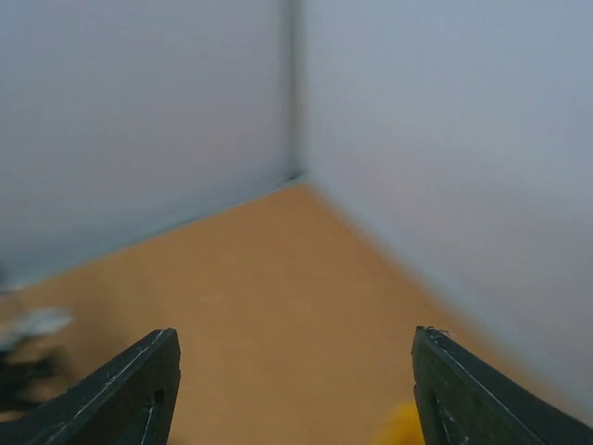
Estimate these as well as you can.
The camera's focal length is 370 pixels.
Pixel (236, 105) vs pixel (522, 344): is the first one farther from the camera?
A. No B. Yes
B
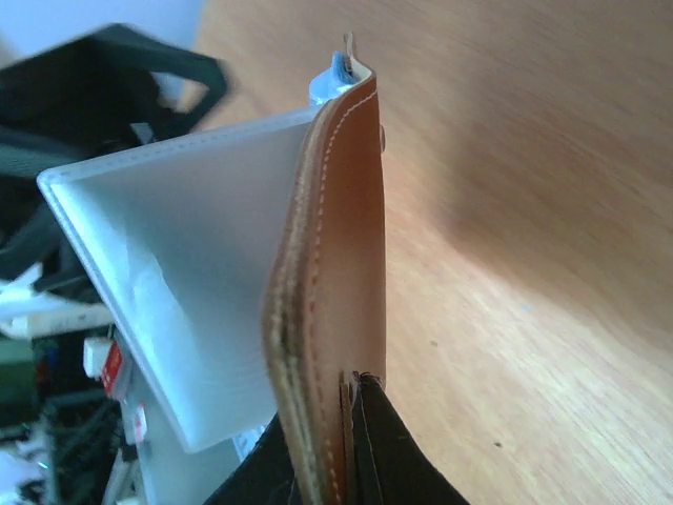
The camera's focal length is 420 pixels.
Pixel (497, 228) vs pixel (665, 241): is the first one farther from the camera?
A. No B. Yes
B
